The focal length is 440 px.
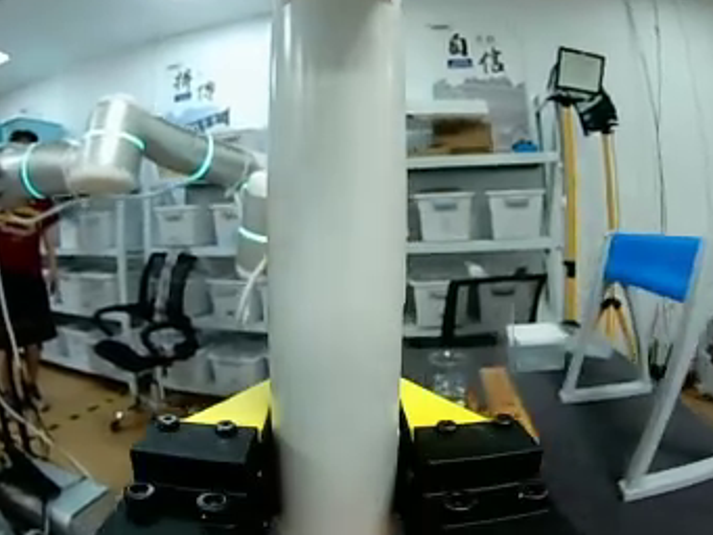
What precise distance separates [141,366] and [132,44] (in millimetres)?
2705

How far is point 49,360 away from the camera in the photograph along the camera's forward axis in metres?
2.839

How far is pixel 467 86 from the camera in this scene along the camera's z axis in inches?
98.92

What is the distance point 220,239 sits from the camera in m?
2.379

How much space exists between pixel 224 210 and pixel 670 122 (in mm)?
2857

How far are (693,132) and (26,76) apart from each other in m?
5.715

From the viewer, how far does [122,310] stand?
219.1 centimetres

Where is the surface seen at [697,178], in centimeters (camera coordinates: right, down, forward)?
(226.9, -51.7, 223.9)

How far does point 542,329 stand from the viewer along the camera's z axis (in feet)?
2.802

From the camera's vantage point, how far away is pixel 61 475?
1006 mm

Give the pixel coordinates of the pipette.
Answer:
(335, 260)

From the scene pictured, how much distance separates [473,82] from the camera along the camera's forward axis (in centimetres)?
250.2

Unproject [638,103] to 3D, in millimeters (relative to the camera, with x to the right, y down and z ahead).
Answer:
(1836, -1000, 2275)

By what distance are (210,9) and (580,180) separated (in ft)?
8.978

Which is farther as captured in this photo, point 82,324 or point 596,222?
point 82,324

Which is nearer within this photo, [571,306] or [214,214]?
[571,306]

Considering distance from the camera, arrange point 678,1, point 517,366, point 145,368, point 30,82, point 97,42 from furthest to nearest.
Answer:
point 30,82, point 97,42, point 678,1, point 145,368, point 517,366

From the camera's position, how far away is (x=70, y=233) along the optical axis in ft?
8.636
